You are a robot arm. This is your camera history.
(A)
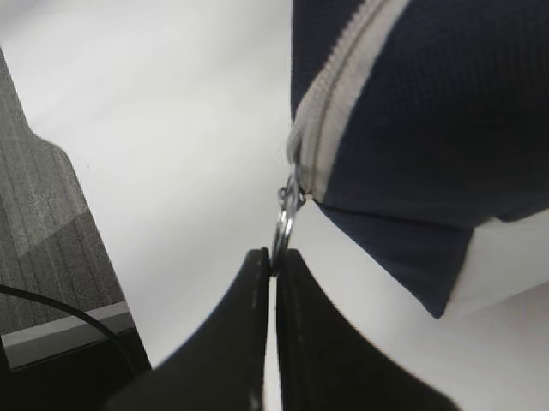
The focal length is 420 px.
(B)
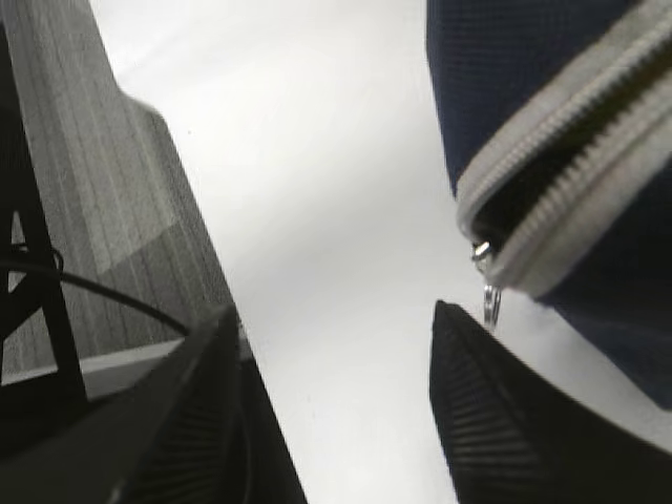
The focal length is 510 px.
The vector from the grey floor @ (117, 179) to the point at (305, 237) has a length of 125.3 centimetres.
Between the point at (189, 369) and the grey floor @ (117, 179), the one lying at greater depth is the grey floor @ (117, 179).
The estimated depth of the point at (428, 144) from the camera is 27.6 centimetres.
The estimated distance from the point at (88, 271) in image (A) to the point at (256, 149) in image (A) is 103.0 centimetres.
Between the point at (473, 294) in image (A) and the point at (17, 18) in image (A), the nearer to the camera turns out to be the point at (473, 294) in image (A).
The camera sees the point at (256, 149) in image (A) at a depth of 31.9 centimetres.
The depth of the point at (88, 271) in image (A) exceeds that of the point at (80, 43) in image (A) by 76.9 centimetres.
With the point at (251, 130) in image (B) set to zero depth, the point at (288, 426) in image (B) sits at -6.7 centimetres.
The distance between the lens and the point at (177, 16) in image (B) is 37.8 centimetres.
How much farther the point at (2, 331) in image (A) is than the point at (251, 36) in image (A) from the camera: 83.3 centimetres.
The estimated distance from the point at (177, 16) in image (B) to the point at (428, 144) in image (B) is 22.4 centimetres.
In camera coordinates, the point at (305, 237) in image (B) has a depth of 28.5 centimetres.
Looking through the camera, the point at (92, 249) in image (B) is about 134.7 centimetres away.
